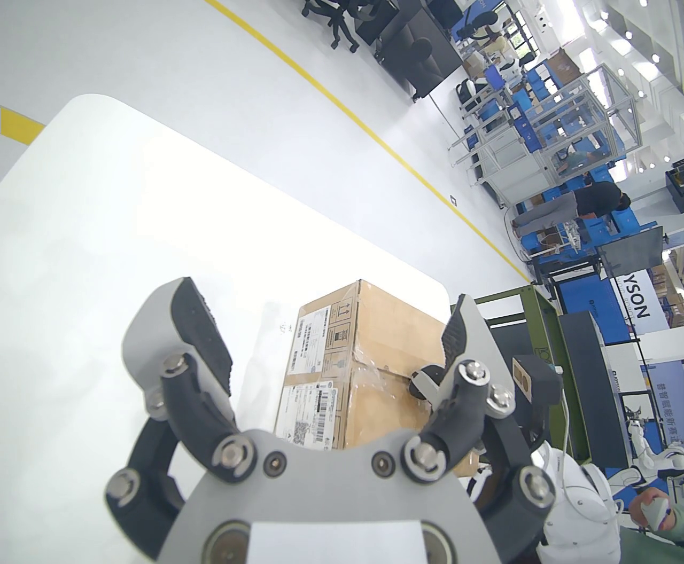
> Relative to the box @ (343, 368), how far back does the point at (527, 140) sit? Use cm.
286.6 centimetres.
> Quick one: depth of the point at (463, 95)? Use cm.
Around 401.6 centimetres.
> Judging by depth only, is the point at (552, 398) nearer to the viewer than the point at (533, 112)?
yes
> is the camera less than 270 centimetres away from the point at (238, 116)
yes
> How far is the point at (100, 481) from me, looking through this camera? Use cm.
Looks like 25.1 centimetres.
